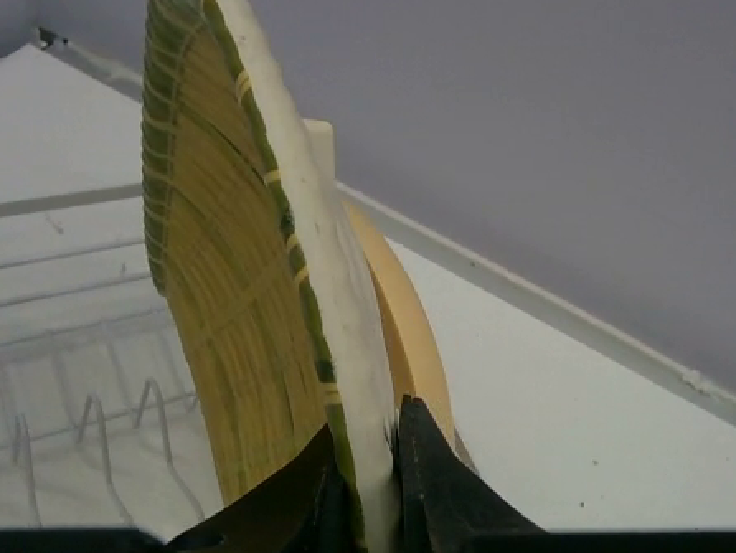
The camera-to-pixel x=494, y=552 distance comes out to 3 cm.
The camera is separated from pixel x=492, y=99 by 44 cm.
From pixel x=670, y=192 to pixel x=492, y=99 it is 13 cm.
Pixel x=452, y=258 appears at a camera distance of 53 cm.
